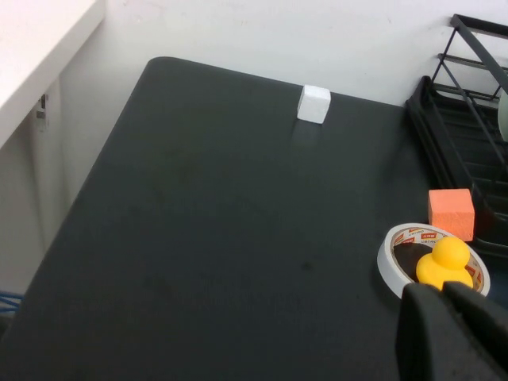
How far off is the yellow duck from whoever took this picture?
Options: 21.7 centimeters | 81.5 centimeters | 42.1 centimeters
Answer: 42.1 centimeters
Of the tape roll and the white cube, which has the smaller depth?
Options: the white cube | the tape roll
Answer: the tape roll
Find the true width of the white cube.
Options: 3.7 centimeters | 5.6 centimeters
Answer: 3.7 centimeters
